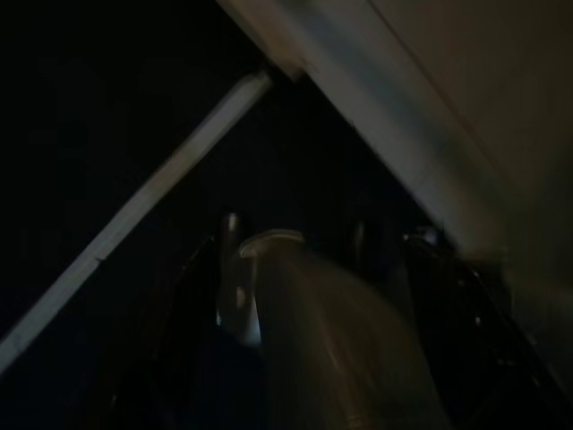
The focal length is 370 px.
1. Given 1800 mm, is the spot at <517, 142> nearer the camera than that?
yes
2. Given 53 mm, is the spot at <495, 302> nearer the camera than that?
no
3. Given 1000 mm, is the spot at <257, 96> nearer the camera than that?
yes
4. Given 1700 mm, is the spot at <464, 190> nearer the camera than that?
yes
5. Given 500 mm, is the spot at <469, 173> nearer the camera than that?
no
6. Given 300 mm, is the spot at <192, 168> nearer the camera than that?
no
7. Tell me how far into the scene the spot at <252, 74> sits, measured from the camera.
roughly 613 mm
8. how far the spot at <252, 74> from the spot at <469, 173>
roughly 506 mm
